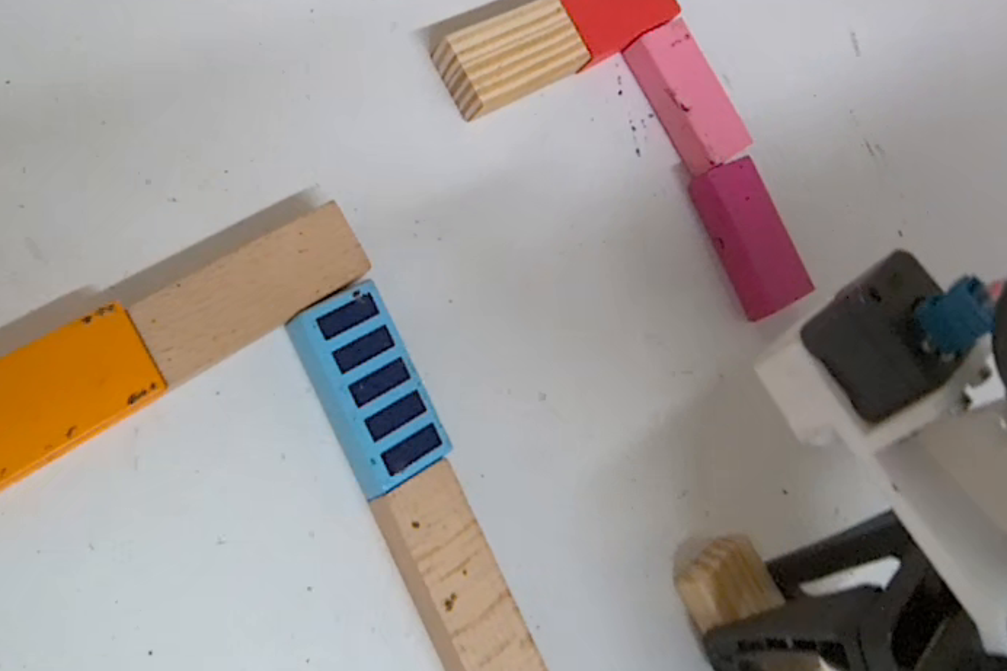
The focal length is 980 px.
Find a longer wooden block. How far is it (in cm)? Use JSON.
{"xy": [463, 622], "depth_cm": 28.8}
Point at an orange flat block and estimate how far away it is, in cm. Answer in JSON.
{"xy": [34, 403], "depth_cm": 25.5}
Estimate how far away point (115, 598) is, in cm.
26.1
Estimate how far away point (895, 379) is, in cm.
25.8
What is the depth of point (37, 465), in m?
0.252
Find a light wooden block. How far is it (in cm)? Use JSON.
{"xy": [252, 287], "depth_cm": 29.5}
